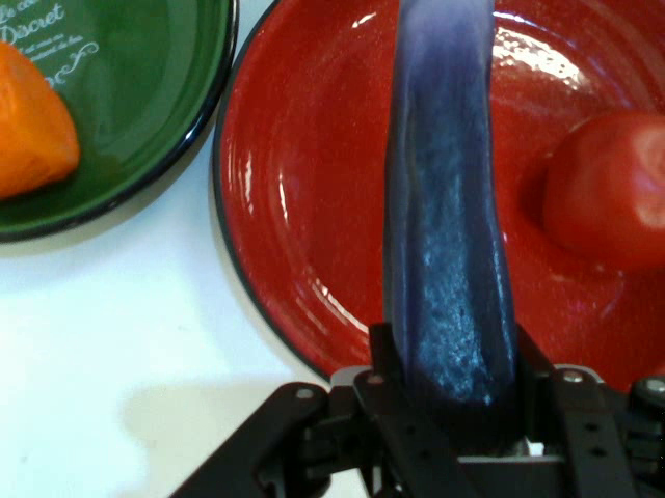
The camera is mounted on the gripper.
Q: Find the depth of the purple eggplant at column 447, row 228.
A: 159 millimetres or so.
Q: Depth ordering question: the red tomato at column 613, row 196 in front of the red plate at column 302, row 206 relative to the camera? Reply YES or NO.
A: YES
Q: Determine the distance from the red plate at column 302, row 206 to the red tomato at column 613, row 196.
A: My estimate is 138 millimetres.
Q: Along the camera's optical axis, how much farther is the green plate at column 134, row 113 than the spot at column 590, row 198?
A: The green plate at column 134, row 113 is farther by 46 millimetres.
Q: Give the depth of the orange fruit at column 32, row 125 relative to the camera.
A: I'd estimate 269 millimetres.
Q: How far apart are the green plate at column 134, row 113 and the spot at column 484, row 482 in real space, point to point?
A: About 260 millimetres.
Q: Estimate how far from the lens the spot at column 277, row 171 is.
A: About 305 millimetres from the camera.
Q: Need depth of the spot at column 558, row 245 from the camera.
A: Approximately 306 millimetres.
